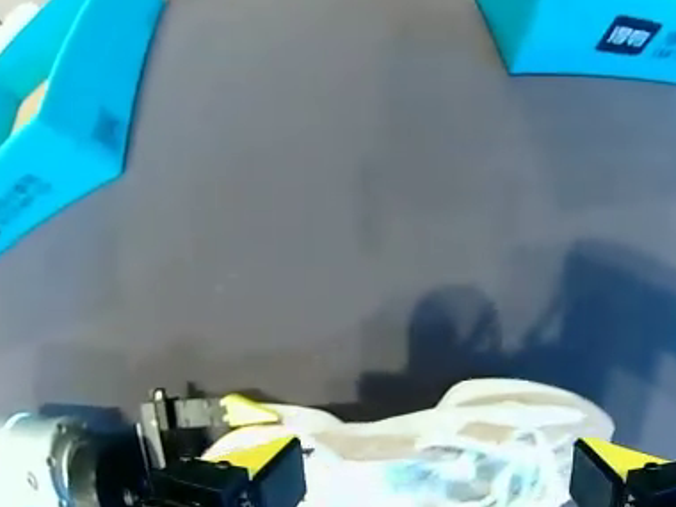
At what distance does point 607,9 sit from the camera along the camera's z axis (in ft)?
0.65

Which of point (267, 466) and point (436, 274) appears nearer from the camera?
point (267, 466)

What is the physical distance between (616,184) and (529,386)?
0.20 meters

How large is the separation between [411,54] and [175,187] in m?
0.26

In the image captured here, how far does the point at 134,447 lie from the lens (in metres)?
0.30

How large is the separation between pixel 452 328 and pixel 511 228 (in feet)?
0.30

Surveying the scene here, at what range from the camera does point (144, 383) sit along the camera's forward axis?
30.8 cm

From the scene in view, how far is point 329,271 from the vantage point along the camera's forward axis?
0.963 feet

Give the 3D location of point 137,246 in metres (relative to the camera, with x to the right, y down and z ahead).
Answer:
(-0.203, -0.014, 0.338)

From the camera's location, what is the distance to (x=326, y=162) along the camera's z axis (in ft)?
1.03

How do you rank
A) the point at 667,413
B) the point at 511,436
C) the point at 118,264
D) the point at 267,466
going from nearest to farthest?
1. the point at 267,466
2. the point at 511,436
3. the point at 667,413
4. the point at 118,264

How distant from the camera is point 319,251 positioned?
29.9 centimetres

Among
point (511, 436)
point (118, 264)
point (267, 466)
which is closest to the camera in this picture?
point (267, 466)

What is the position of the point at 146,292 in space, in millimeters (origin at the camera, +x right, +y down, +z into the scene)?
(-186, 29, 325)

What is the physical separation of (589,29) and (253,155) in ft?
1.03

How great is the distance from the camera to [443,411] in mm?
197

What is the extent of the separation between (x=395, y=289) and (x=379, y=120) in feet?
0.49

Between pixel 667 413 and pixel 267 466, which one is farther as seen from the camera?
pixel 667 413

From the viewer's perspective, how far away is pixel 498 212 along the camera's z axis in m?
0.28

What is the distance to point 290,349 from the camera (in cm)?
28.7

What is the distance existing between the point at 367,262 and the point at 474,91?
0.18 m

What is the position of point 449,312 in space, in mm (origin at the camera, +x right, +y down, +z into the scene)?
(83, 44, 270)

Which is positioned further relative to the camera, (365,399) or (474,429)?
(365,399)
